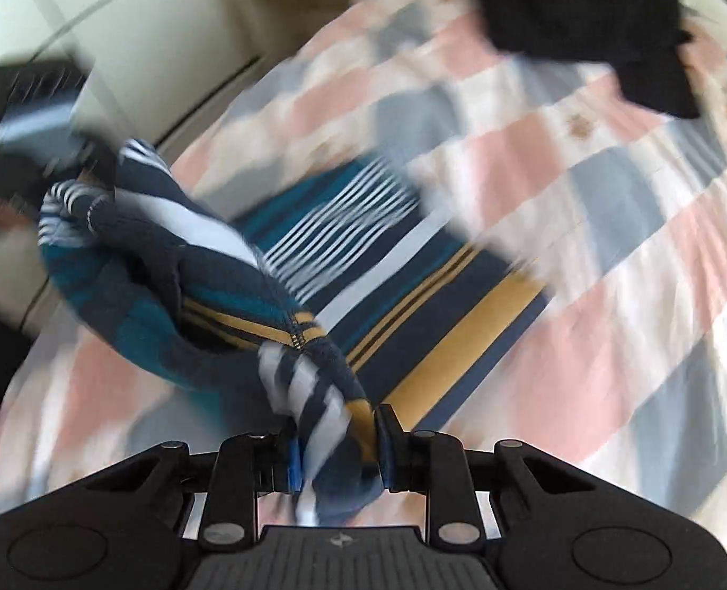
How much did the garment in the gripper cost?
The photo can't show what the garment cost, so I can't tell.
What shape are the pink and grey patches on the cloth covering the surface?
They are four-sided, like rectangles or diamonds.
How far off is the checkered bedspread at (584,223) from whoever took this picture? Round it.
36 centimetres.
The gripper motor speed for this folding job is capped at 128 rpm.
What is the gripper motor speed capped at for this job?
128 rpm
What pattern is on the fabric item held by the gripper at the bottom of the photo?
It has stripes.
